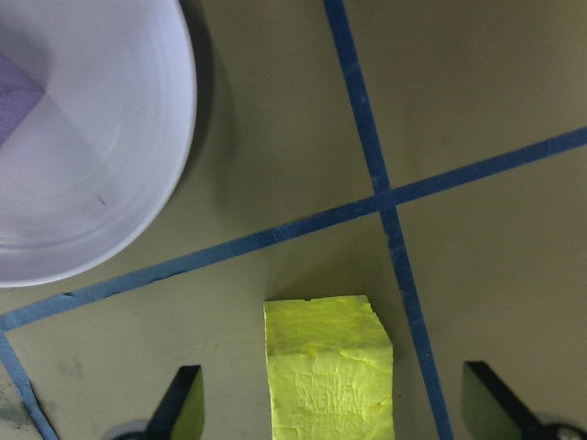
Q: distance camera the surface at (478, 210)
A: About 24.8 cm
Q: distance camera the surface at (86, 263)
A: About 21.3 cm
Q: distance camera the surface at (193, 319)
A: About 25.3 cm
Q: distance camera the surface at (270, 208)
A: About 24.0 cm
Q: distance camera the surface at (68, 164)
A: About 22.3 cm
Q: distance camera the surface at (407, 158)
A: About 23.8 cm
